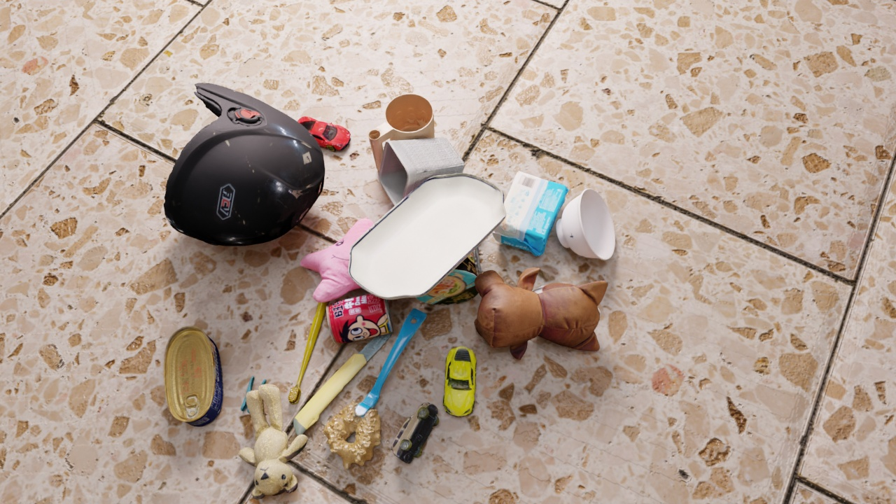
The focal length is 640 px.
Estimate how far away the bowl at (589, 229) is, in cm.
104.4
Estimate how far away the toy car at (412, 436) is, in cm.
92.9
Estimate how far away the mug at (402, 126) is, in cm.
112.0
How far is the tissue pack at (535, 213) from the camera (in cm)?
106.9
